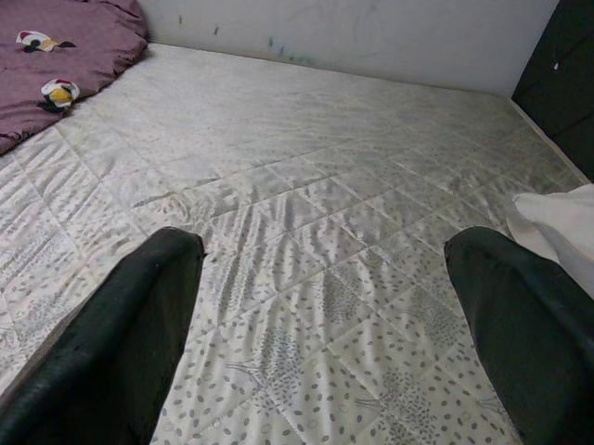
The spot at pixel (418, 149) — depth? About 90.7 centimetres.
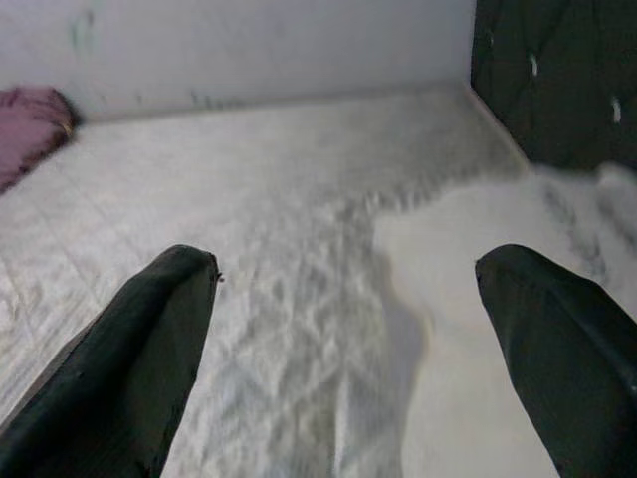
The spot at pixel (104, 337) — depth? About 6.2 centimetres.
